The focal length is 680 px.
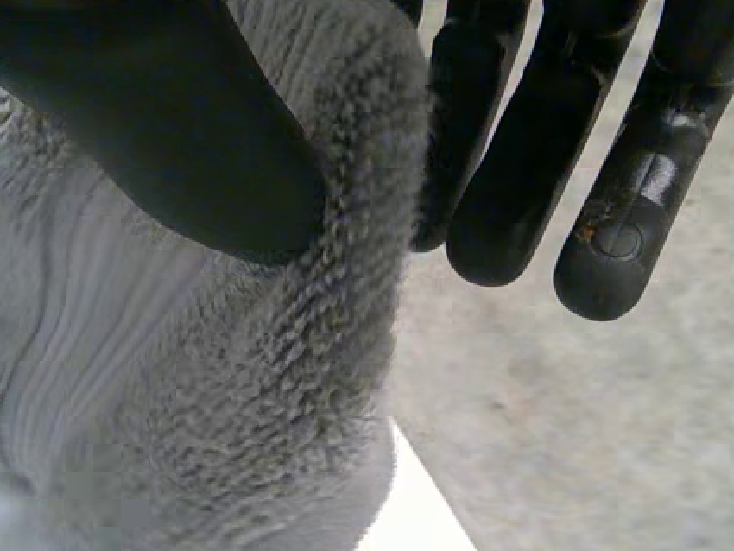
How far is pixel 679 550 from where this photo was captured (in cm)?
64.1

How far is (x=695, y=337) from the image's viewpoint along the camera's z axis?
2.013ft

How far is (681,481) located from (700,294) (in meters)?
0.18

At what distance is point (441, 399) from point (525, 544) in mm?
176

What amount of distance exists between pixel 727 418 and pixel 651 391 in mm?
70

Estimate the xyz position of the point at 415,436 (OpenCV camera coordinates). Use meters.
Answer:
(0.053, 0.175, 0.735)

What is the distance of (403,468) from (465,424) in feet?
0.26

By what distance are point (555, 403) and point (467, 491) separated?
14.0 cm

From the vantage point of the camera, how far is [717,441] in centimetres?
61.6

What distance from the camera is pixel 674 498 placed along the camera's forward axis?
63.7 cm

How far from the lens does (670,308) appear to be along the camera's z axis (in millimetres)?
619

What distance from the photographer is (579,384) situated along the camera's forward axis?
66.1 centimetres

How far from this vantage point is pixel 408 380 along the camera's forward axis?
732 mm

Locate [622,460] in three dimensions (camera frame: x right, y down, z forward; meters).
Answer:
(0.251, 0.182, 0.652)

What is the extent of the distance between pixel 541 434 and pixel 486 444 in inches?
2.35

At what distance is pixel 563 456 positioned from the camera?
675 mm

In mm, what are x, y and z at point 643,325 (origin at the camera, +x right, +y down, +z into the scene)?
(261, 47, 631)

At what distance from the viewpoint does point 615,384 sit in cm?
64.7
